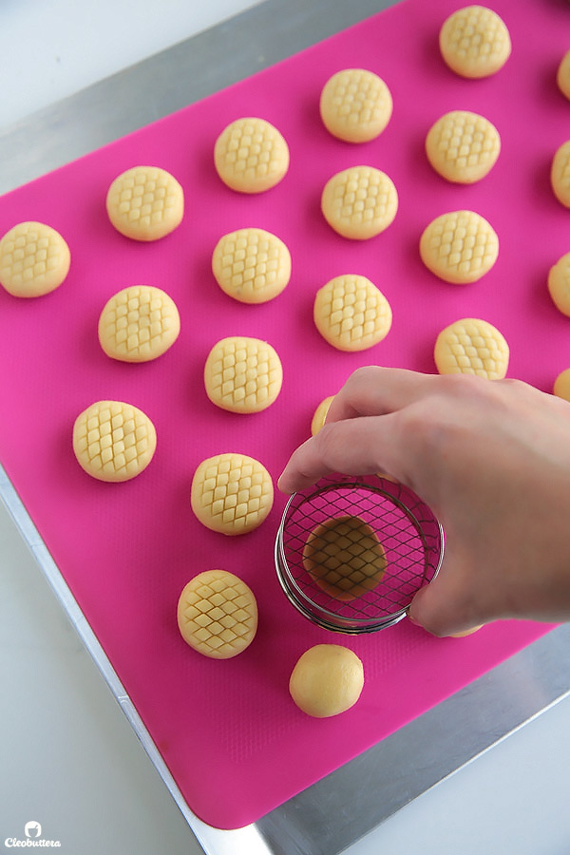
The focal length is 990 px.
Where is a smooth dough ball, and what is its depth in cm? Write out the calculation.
Position in the image: (327, 680)
Opposite edges: (298, 707), (355, 654)
Size in the image = sqrt((355 - 298)**2 + (707 - 654)**2) = 78 px
Physical size ~ 3.6 cm
Depth = focal length * physical size / size in the image = 990 * 3.6 / 78 = 45.7 cm
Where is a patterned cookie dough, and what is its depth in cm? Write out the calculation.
Position in the image: (218, 614)
Opposite edges: (206, 570), (228, 658)
Size in the image = sqrt((228 - 206)**2 + (658 - 570)**2) = 91 px
Physical size ~ 4.2 cm
Depth = focal length * physical size / size in the image = 990 * 4.2 / 91 = 45.7 cm
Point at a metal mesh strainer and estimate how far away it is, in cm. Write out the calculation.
Position in the image: (355, 551)
Opposite edges: (277, 576), (439, 524)
Size in the image = sqrt((439 - 277)**2 + (576 - 524)**2) = 170 px
Physical size ~ 7.9 cm
Depth = focal length * physical size / size in the image = 990 * 7.9 / 170 = 46.0 cm
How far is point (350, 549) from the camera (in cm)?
45.6
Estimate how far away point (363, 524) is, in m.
0.460
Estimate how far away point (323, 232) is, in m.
0.531
